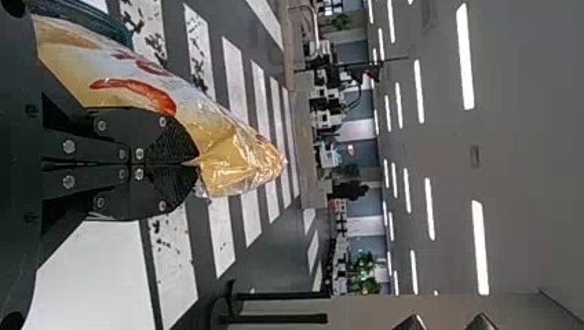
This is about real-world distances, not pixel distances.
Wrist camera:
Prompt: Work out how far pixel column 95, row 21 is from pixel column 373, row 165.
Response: 47.4 feet

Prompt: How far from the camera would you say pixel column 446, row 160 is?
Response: 15.6 feet

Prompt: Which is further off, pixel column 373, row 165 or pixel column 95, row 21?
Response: Pixel column 373, row 165

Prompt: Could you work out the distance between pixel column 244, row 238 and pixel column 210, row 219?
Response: 2.6 feet

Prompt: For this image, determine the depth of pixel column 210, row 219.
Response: 8.1 feet

